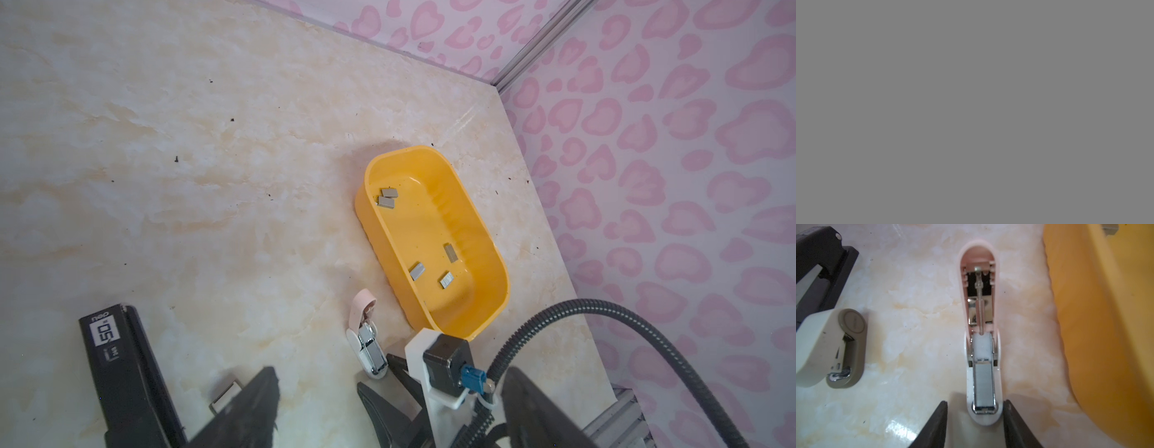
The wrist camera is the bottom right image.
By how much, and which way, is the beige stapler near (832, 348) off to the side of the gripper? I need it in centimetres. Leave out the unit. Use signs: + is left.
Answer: 11.1
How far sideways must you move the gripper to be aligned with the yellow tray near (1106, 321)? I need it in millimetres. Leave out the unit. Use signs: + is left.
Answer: -62
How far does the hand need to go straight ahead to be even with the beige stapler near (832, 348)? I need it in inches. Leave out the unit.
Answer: 0.9
